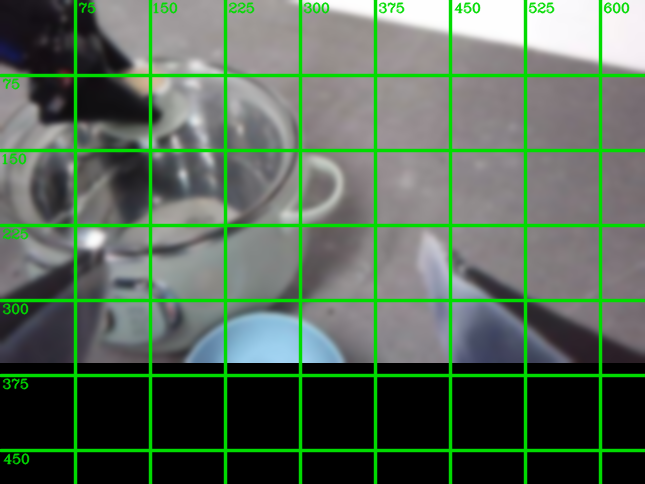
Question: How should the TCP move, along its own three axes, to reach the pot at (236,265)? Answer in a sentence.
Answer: Head 0.9 in left, 5.5 in down and 8.5 in forward.

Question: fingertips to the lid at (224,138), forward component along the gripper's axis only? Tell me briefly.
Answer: 14.4 in from the fingertips.

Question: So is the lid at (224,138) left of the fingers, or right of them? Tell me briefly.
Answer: Left, I think.

